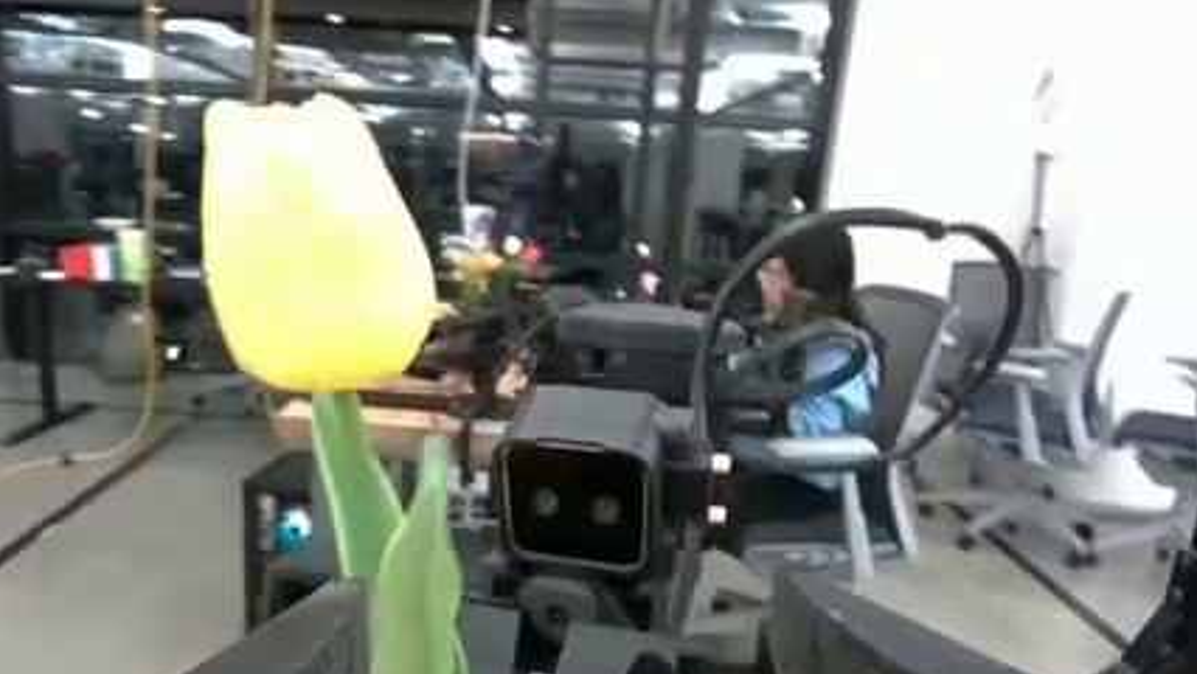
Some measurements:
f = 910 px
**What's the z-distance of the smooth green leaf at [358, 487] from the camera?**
Approximately 16.2cm

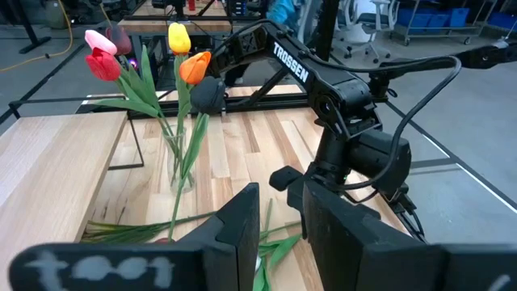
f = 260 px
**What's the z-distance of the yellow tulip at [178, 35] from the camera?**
Approximately 42.3cm

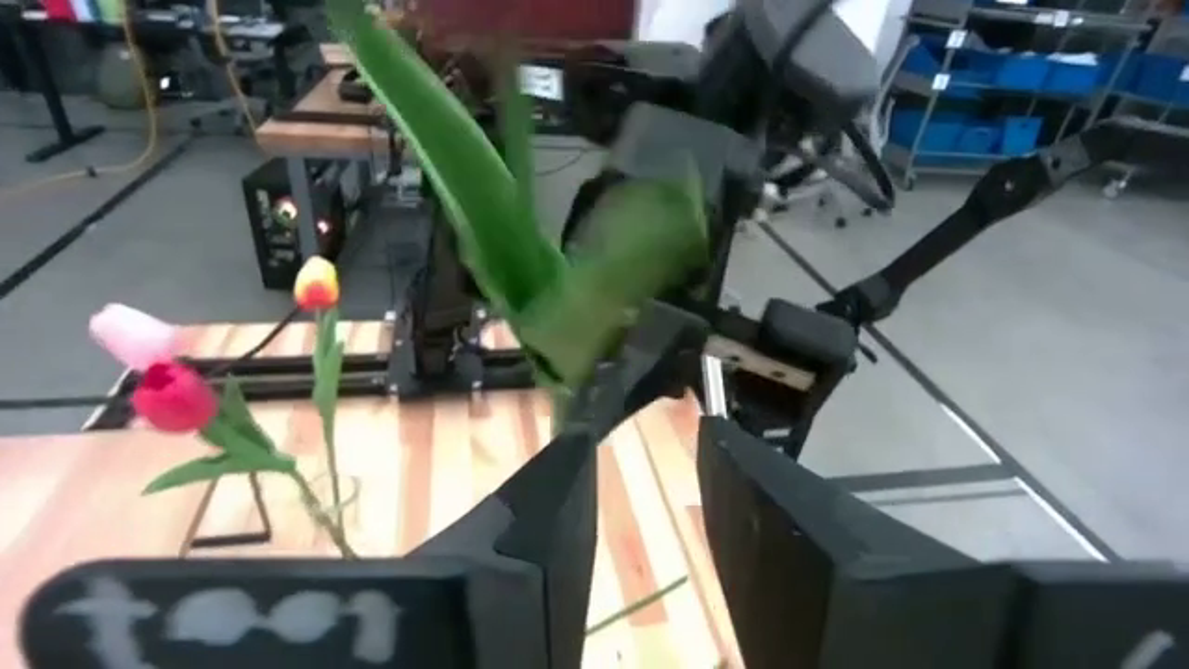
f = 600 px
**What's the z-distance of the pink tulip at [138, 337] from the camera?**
Approximately 35.2cm

